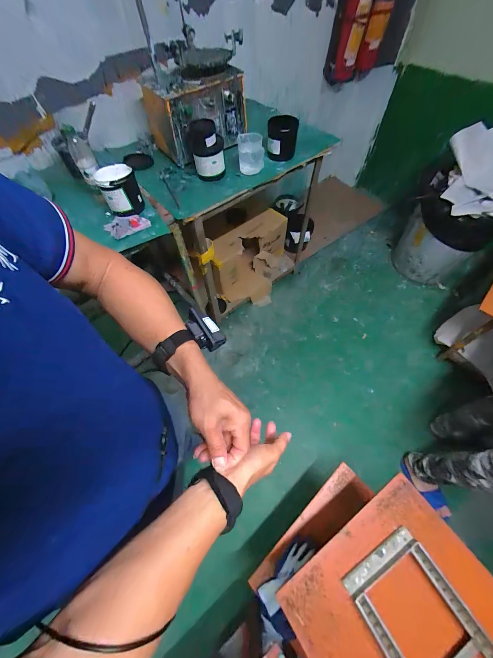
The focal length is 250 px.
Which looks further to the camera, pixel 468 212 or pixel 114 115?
pixel 468 212

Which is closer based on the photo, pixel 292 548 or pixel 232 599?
pixel 292 548

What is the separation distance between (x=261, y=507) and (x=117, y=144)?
1760 mm

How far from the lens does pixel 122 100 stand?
1.015m

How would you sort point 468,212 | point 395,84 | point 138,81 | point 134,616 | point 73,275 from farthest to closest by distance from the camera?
point 395,84
point 468,212
point 138,81
point 73,275
point 134,616

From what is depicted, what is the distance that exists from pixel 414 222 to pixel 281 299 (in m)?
0.950

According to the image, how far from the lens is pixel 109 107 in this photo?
103.3 centimetres

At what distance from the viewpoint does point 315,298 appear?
1.728m

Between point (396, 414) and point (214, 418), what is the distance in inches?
53.82

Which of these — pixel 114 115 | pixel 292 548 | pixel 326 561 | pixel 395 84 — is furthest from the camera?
pixel 395 84

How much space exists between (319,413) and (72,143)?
1478mm

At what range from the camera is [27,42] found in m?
0.816

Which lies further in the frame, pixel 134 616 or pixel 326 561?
pixel 326 561

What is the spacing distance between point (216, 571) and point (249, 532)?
0.606 ft

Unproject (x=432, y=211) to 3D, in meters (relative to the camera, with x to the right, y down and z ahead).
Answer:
(1.082, -0.687, 1.460)

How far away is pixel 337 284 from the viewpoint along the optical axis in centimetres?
177.6

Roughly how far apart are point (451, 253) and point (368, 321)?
63.9 cm

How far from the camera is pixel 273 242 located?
5.376ft

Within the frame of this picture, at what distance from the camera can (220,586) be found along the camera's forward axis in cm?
98.7

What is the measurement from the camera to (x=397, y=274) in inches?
70.39

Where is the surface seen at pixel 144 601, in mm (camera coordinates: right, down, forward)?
(-90, 241, 222)

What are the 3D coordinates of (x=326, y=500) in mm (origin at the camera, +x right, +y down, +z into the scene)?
(274, 587, 860)

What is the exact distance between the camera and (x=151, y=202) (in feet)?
2.970
